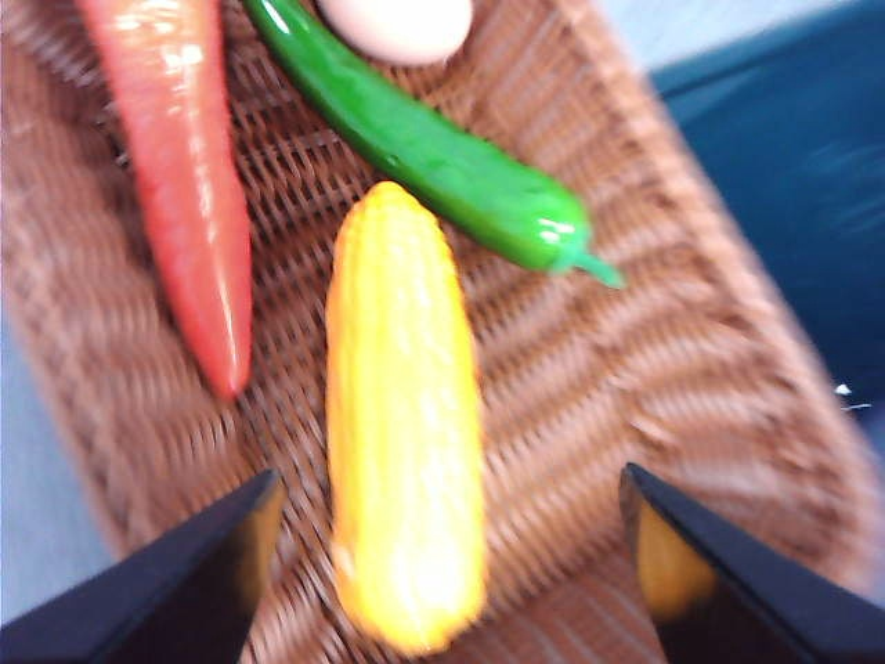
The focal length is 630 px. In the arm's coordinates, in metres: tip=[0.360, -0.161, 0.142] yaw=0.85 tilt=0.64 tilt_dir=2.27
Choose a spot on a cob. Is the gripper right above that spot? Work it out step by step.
Cob: pixel (443, 555)
Spot straight below the gripper: (436, 492)
Error right in the image ≈ 0.002 m
Error up in the image ≈ -0.016 m
Image right, in the arm's axes = (cos(yaw), sin(yaw)) = (cos(0.85), sin(0.85)) = (0.660, 0.751)
Image up, in the arm's axes = (-sin(yaw), cos(yaw)) = (-0.751, 0.660)
Move = error right × image right + error up × image up = 0.002 × (0.660, 0.751) + (-0.016) × (-0.751, 0.660) = (0.013, -0.009) m
New position = tip + move = (0.360, -0.161) + (0.013, -0.009) = (0.373, -0.170) m
Distance to move = √(0.013² + (-0.009)²) = 0.016 m
Lined up (within 0.02 m)? 0.016 < 0.02, so yes
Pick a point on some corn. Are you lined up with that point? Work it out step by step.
Corn: pixel (403, 430)
Spot straight below the gripper: (436, 492)
Error right in the image ≈ -0.010 m
Error up in the image ≈ 0.017 m
Image right, in the arm's axes = (cos(yaw), sin(yaw)) = (cos(0.85), sin(0.85)) = (0.660, 0.751)
Image up, in the arm's axes = (-sin(yaw), cos(yaw)) = (-0.751, 0.660)
Move = error right × image right + error up × image up = -0.010 × (0.660, 0.751) + 0.017 × (-0.751, 0.660) = (-0.019, 0.004) m
New position = tip + move = (0.360, -0.161) + (-0.019, 0.004) = (0.341, -0.157) m
Distance to move = √((-0.019)² + 0.004²) = 0.019 m
Lined up (within 0.02 m)? 0.019 < 0.02, so yes
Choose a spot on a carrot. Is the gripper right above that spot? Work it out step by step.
Carrot: pixel (187, 194)
Spot straight below the gripper: (436, 492)
Error right in the image ≈ -0.078 m
Error up in the image ≈ 0.092 m
Image right, in the arm's axes = (cos(yaw), sin(yaw)) = (cos(0.85), sin(0.85)) = (0.660, 0.751)
Image up, in the arm's axes = (-sin(yaw), cos(yaw)) = (-0.751, 0.660)
Move = error right × image right + error up × image up = -0.078 × (0.660, 0.751) + 0.092 × (-0.751, 0.660) = (-0.121, 0.002) m
New position = tip + move = (0.360, -0.161) + (-0.121, 0.002) = (0.239, -0.159) m
Distance to move = √((-0.121)² + 0.002²) = 0.121 m
Lined up (within 0.02 m)? 0.121 ≥ 0.02, so no
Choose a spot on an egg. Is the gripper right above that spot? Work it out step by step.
Egg: pixel (398, 21)
Spot straight below the gripper: (436, 492)
Error right in the image ≈ -0.013 m
Error up in the image ≈ 0.166 m
Image right, in the arm's axes = (cos(yaw), sin(yaw)) = (cos(0.85), sin(0.85)) = (0.660, 0.751)
Image up, in the arm's axes = (-sin(yaw), cos(yaw)) = (-0.751, 0.660)
Move = error right × image right + error up × image up = -0.013 × (0.660, 0.751) + 0.166 × (-0.751, 0.660) = (-0.133, 0.100) m
New position = tip + move = (0.360, -0.161) + (-0.133, 0.100) = (0.227, -0.061) m
Distance to move = √((-0.133)² + 0.100²) = 0.166 m
Lined up (within 0.02 m)? 0.166 ≥ 0.02, so no
